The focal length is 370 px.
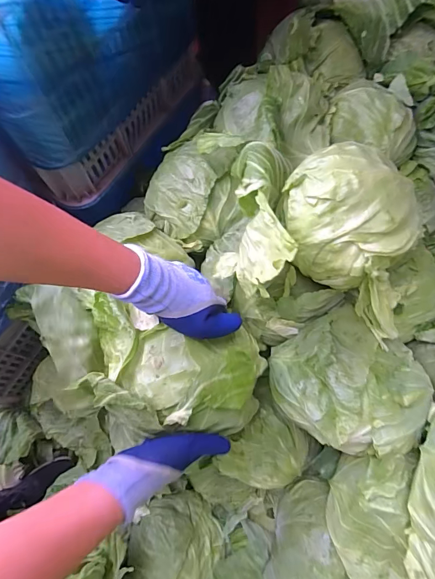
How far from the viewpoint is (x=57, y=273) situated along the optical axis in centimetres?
30.4

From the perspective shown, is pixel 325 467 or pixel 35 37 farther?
pixel 325 467

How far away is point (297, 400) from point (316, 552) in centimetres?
20.9

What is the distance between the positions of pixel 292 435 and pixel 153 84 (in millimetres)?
610

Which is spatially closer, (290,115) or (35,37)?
(35,37)

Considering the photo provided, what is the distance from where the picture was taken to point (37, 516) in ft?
1.082

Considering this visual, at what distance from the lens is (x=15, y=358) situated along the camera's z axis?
766mm

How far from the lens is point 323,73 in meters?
0.625

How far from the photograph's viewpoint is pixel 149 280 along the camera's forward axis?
345 mm

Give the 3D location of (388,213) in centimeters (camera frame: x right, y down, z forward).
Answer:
(18.1, -8.1, 39.6)

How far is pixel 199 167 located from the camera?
1.693 feet

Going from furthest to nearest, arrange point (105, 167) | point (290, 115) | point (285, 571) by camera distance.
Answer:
point (105, 167)
point (290, 115)
point (285, 571)

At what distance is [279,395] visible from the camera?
47.7cm

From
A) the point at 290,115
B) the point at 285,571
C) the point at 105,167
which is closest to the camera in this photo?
the point at 285,571

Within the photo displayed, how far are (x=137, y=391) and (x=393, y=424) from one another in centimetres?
29.5

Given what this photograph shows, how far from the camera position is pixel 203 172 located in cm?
51.5

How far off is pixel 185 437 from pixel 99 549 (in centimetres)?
26.2

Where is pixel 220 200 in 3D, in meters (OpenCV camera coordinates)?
(0.004, -0.126, 0.530)

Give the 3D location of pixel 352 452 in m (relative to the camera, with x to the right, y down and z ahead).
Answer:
(0.169, 0.204, 0.468)

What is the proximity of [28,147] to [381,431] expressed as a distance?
583 millimetres

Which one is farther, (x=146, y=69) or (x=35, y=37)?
(x=146, y=69)

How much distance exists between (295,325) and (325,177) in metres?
0.195

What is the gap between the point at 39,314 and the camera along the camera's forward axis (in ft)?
1.552
